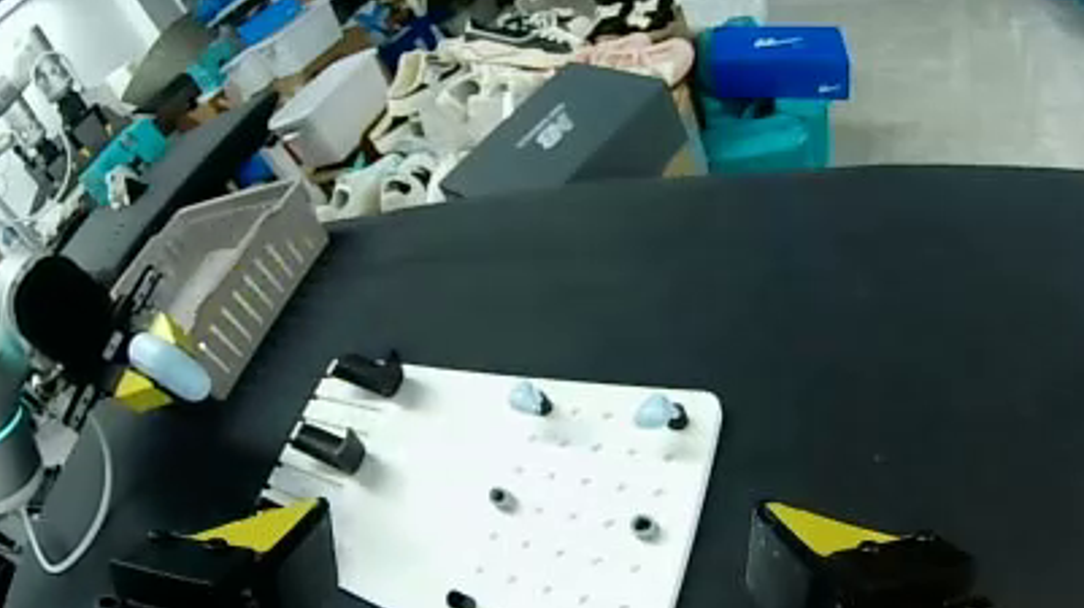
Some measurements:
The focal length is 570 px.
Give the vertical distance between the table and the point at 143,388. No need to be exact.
Roughly 14 cm.
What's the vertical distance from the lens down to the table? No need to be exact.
Roughly 26 cm.
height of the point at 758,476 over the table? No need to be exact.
Roughly 0 cm.
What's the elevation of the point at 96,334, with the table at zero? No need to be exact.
Roughly 16 cm.
